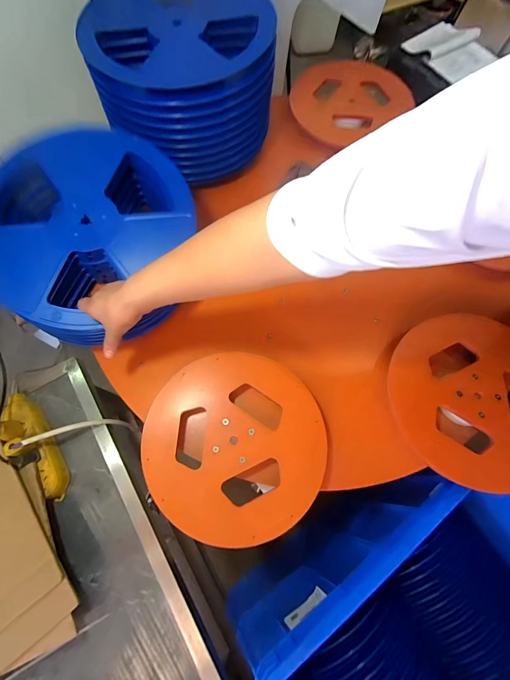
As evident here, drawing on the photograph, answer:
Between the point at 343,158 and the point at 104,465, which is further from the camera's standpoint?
the point at 104,465

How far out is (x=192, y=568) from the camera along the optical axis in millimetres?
749

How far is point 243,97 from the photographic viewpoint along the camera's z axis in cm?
50.7

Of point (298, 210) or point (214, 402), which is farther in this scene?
point (214, 402)

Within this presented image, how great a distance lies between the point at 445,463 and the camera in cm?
46.7

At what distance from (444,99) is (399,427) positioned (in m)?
0.430

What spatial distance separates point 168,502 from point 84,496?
191 mm

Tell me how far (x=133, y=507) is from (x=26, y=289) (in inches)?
15.38

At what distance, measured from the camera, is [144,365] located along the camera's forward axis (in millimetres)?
515

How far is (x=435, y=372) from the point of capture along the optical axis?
1.705ft

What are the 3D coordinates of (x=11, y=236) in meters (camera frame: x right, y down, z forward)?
(-0.354, -0.148, 0.413)

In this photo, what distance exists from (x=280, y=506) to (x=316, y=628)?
8.57 inches

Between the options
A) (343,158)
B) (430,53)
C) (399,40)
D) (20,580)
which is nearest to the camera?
(343,158)

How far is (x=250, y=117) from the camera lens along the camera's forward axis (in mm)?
545

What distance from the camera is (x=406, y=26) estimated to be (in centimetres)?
155.2

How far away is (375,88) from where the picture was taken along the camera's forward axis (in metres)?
0.724

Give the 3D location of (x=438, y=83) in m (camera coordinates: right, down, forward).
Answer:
(0.823, -1.166, 1.477)

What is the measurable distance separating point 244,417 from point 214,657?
0.360 m

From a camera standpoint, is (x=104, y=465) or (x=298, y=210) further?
(x=104, y=465)

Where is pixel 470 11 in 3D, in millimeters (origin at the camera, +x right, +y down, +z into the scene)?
(879, -1353, 1355)

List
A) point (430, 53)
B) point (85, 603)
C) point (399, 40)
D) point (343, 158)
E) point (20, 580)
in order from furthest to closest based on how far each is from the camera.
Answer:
point (399, 40) > point (430, 53) > point (85, 603) > point (20, 580) > point (343, 158)

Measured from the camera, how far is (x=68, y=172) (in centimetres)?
44.6

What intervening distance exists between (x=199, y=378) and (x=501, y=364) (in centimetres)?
49.4
